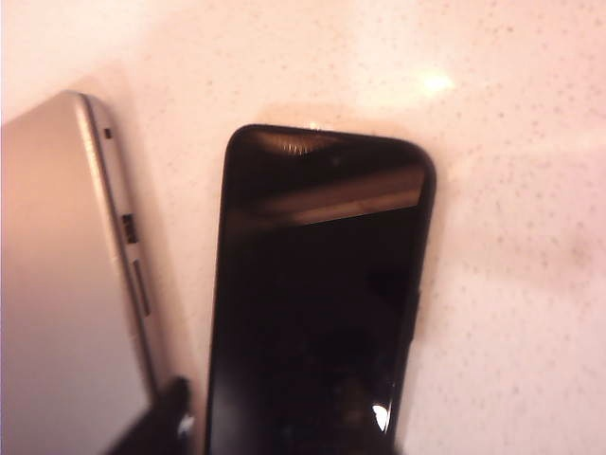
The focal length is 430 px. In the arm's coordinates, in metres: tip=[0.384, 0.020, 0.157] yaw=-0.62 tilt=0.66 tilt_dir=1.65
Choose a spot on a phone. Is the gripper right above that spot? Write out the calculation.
Phone: pixel (316, 295)
Where the gripper would land: (360, 326)
Error right in the picture ≈ -0.016 m
Error up in the picture ≈ 0.009 m
Picture right, in the arm's axes = (cos(yaw), sin(yaw)) = (cos(-0.62), sin(-0.62)) = (0.814, -0.581)
Picture up, in the arm's axes = (-sin(yaw), cos(yaw)) = (0.581, 0.814)
Move = error right × picture right + error up × picture up = -0.016 × (0.814, -0.581) + 0.009 × (0.581, 0.814) = (-0.008, 0.017) m
Target = tip + move = (0.384, 0.020) + (-0.008, 0.017) = (0.376, 0.037) m
Length of the move = √((-0.008)² + 0.017²) = 0.019 m
Lined up (within 0.02 m)? 0.019 < 0.02, so yes
